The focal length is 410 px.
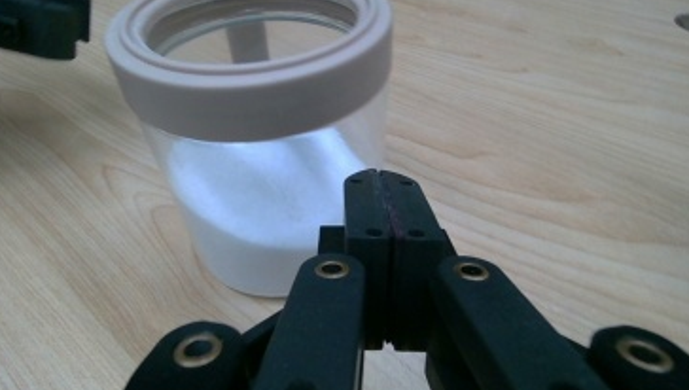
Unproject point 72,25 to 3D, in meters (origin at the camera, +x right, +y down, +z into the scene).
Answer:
(-0.116, -0.072, 0.173)

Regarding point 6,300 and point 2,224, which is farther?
point 2,224

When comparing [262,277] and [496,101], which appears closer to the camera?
[262,277]

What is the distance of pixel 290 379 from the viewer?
50mm

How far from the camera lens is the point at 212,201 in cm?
12.1

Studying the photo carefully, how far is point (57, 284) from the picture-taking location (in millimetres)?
161

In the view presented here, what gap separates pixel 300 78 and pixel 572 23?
1.041 ft

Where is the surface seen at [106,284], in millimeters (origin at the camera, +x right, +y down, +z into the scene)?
(-93, 35, 161)

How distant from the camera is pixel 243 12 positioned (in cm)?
14.5

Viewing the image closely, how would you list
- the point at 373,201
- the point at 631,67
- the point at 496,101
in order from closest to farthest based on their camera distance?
1. the point at 373,201
2. the point at 496,101
3. the point at 631,67

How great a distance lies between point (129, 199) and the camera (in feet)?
0.63

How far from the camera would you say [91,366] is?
0.14m

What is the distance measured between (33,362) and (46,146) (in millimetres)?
131

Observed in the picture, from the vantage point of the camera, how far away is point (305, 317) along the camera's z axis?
0.06 meters

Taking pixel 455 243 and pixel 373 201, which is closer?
pixel 373 201

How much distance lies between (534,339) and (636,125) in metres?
0.23

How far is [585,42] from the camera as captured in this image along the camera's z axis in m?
0.30

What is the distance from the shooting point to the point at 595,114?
0.771ft

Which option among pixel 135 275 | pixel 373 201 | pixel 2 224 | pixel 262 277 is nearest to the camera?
pixel 373 201

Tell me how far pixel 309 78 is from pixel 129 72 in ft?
0.14

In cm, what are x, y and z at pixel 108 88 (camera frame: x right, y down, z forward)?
(-15.3, -7.0, 26.5)

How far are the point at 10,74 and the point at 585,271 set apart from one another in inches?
14.33

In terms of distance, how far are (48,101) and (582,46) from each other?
0.36 meters
